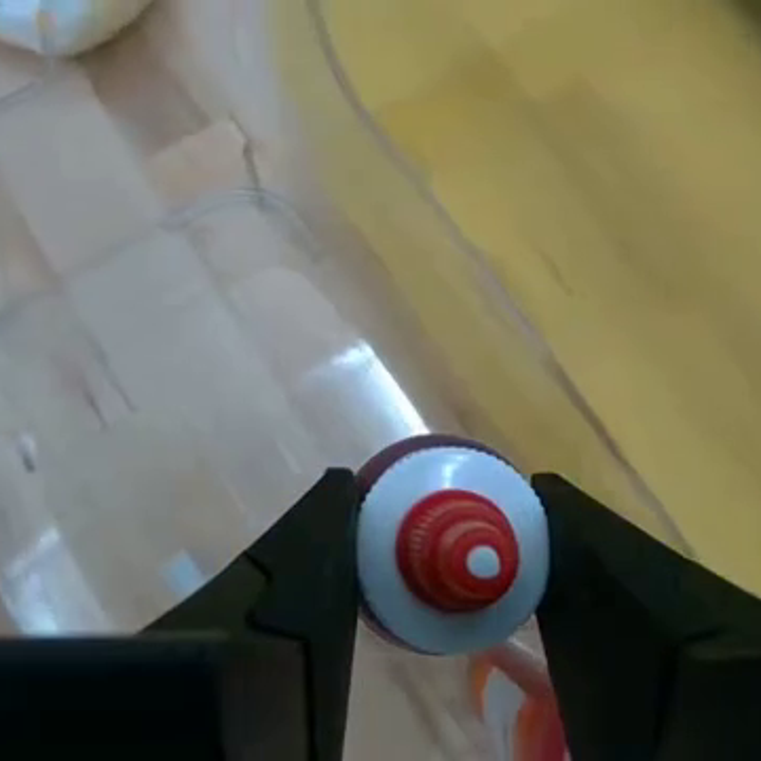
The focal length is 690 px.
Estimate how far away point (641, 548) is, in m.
0.08
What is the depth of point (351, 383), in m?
0.23
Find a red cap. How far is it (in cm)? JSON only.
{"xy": [455, 535], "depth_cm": 8.5}
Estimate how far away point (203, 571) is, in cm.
21.6
